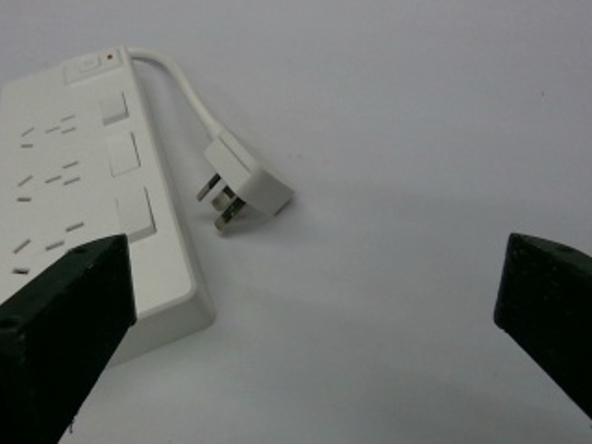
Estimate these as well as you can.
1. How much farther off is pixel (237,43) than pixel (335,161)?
approx. 3.5 inches
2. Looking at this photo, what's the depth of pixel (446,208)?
approx. 7.2 inches
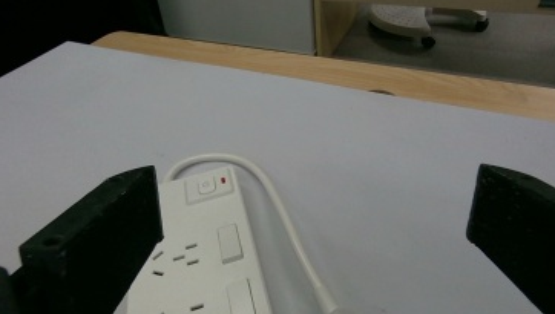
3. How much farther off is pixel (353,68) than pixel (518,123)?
approx. 5.6 inches
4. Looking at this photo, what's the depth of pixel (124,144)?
approx. 14.2 inches
